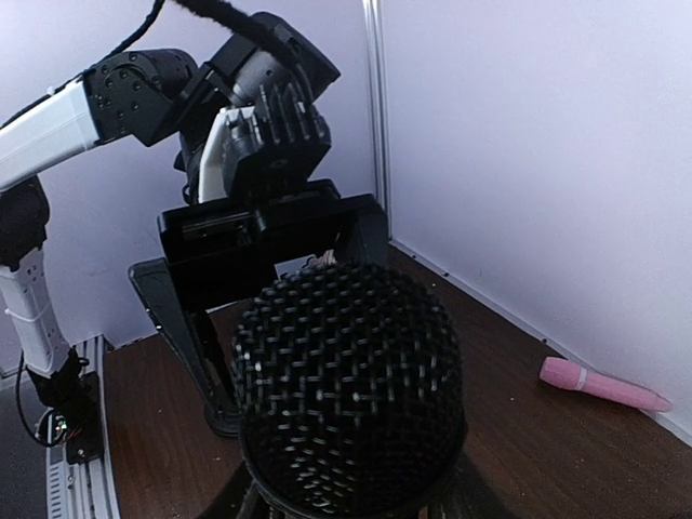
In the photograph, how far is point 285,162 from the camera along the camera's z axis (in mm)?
129

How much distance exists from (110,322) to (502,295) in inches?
31.79

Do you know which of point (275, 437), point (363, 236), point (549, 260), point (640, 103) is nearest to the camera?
point (275, 437)

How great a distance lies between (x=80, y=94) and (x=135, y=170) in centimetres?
44.2

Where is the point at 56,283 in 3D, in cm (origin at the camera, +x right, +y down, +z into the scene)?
(-58.2, 5.2, 56.2)

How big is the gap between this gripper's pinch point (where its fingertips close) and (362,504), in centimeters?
3.6

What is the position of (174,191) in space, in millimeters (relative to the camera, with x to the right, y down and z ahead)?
(-336, -125, 637)

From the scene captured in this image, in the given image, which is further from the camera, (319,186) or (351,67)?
(351,67)

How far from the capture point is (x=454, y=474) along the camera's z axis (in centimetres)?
6.4

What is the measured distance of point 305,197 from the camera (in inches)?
7.44

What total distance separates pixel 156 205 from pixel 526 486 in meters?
0.75

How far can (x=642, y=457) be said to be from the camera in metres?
0.35

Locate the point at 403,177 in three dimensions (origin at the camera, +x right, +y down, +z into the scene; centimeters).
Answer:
(12.0, -18.2, 82.2)

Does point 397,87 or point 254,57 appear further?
point 397,87

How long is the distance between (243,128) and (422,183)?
2.291 feet

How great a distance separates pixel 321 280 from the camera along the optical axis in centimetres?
6.4

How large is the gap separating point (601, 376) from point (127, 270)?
0.86 m

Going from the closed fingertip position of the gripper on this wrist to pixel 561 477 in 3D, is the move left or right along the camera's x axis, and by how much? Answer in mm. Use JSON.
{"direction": "right", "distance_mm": 269}

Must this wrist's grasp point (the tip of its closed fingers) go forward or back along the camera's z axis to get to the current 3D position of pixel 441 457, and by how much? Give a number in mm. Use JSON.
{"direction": "back", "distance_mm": 31}

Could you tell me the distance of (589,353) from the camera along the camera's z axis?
0.52 metres

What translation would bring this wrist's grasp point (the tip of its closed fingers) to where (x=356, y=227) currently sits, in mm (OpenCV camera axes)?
(1, -70, 101)

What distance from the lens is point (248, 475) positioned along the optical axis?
64 millimetres

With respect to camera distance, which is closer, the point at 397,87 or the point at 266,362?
the point at 266,362

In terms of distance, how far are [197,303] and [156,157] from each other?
530 mm

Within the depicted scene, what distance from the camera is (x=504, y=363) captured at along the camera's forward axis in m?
0.55

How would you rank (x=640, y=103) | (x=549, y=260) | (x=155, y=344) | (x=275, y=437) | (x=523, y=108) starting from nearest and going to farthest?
(x=275, y=437), (x=640, y=103), (x=523, y=108), (x=549, y=260), (x=155, y=344)

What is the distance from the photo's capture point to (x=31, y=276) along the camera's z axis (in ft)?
1.04
